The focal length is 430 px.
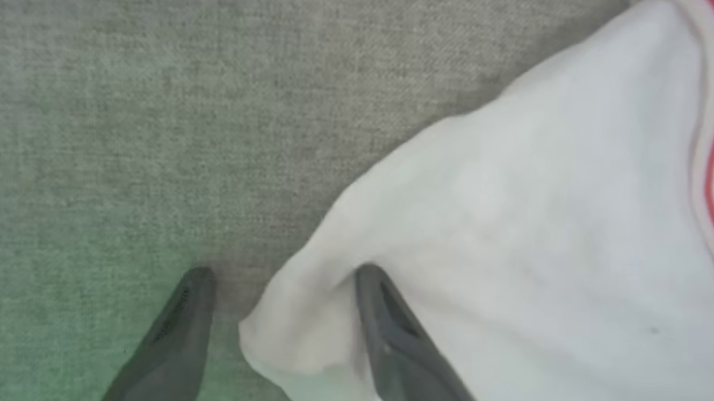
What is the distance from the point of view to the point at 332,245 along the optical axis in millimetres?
98

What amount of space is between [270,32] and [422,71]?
0.119ft

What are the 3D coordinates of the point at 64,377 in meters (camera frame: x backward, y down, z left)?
(-0.086, 0.039, 0.064)

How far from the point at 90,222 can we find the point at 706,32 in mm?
151

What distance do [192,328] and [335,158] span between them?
0.048 metres

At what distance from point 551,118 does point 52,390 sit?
0.130m

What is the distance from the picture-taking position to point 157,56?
89 mm

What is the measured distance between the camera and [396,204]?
0.101 metres

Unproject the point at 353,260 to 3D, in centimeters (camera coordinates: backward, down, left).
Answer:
(-10.0, 1.4, 0.1)

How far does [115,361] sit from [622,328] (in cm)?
12.6

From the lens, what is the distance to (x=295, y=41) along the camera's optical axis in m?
0.097

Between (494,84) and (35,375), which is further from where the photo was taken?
(494,84)

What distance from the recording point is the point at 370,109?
0.333 feet

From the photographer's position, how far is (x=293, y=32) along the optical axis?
0.096 meters

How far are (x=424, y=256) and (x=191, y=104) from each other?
63 mm

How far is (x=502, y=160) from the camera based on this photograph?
0.350 ft

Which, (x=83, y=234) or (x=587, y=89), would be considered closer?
(x=83, y=234)

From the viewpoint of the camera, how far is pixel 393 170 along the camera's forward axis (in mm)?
100

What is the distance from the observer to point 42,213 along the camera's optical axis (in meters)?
0.083

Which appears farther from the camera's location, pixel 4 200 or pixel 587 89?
pixel 587 89

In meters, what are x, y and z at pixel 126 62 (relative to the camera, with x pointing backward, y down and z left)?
(-0.087, -0.030, 0.049)
